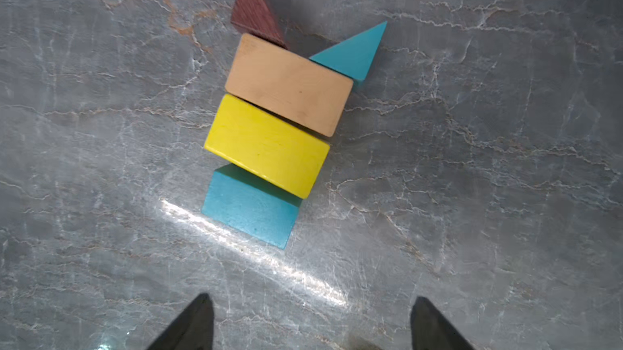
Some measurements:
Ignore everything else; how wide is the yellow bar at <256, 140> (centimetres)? 3 cm
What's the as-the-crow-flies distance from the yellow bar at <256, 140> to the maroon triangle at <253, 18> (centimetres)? 6 cm
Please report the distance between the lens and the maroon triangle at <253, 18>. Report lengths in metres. 0.14 m
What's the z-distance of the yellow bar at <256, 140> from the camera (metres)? 0.14 m
